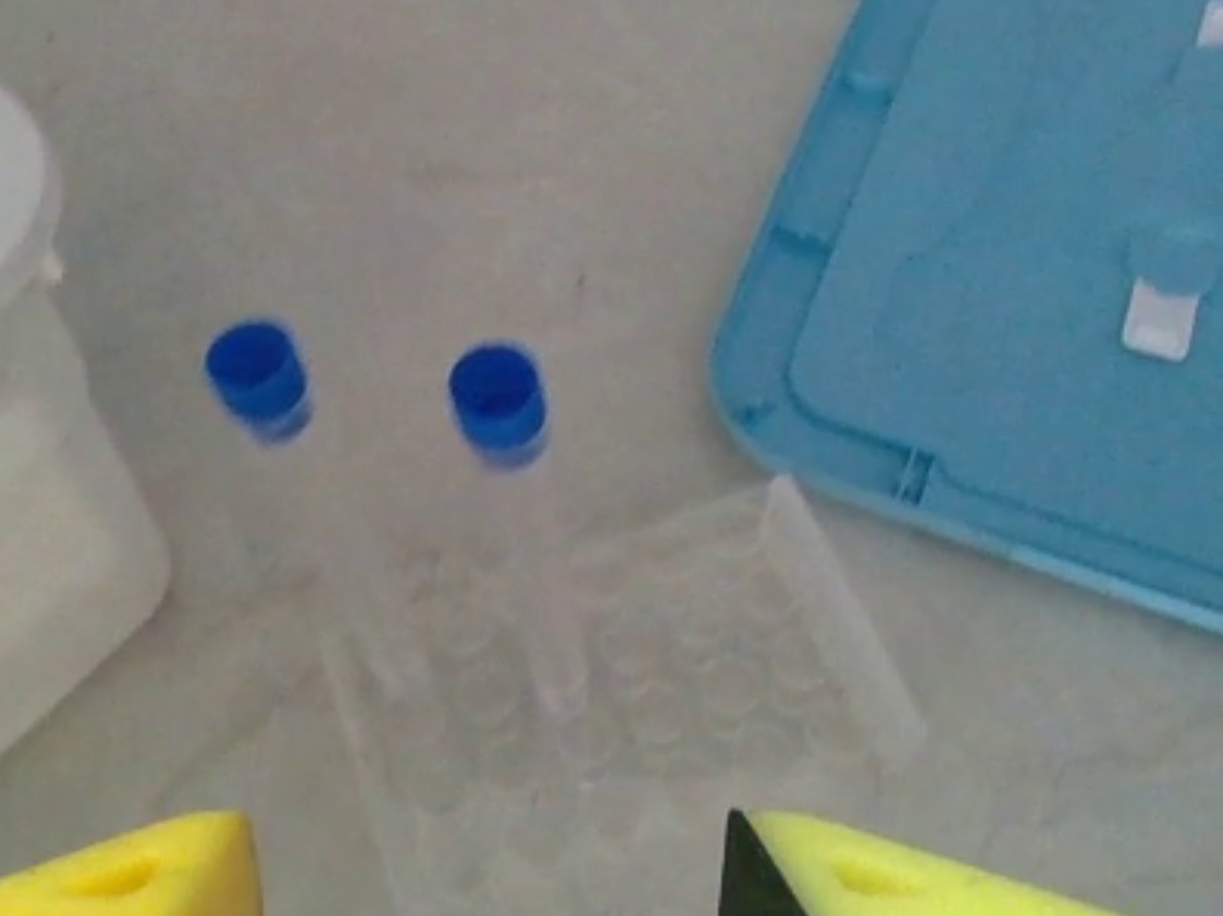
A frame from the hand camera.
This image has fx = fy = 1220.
the depth move for the blue cap at x=255, y=372 to reach the blue lid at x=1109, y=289, relative to the camera, is farther
If the blue lid were picked up and set down at the blue cap at x=255, y=372, it would have traveled across the image to the left.
